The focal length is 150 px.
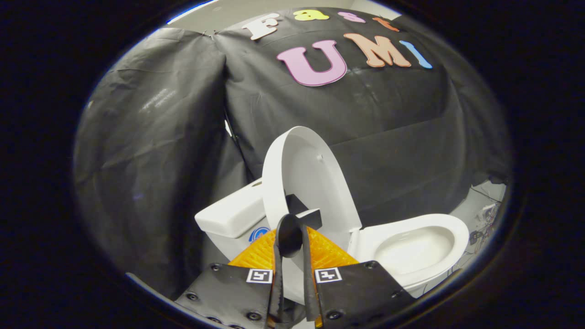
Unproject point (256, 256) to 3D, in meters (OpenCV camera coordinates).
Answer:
(-0.027, 0.067, 0.084)

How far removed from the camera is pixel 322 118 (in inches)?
23.98

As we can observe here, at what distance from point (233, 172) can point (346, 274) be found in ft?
1.847

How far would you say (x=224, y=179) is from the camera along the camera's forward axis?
0.510 m

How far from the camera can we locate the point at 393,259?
10.09 inches

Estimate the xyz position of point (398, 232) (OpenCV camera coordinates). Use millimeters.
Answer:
(280, 194, 303)

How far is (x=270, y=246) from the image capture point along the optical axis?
0.100m

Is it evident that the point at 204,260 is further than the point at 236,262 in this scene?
Yes

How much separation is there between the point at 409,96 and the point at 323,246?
2.720ft

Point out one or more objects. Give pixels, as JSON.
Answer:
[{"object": "toilet lid", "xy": [304, 177]}, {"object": "toilet bowl", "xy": [414, 248]}, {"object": "lid hinge", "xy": [354, 235]}, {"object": "tank", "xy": [230, 215]}]

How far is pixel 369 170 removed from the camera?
0.626 meters

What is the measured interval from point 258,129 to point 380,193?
666mm

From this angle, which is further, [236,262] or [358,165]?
[358,165]

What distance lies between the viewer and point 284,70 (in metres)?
0.565

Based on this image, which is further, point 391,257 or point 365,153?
point 365,153

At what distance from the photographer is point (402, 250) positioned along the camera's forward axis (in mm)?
265

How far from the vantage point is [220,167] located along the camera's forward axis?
514 mm

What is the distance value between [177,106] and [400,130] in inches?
35.73
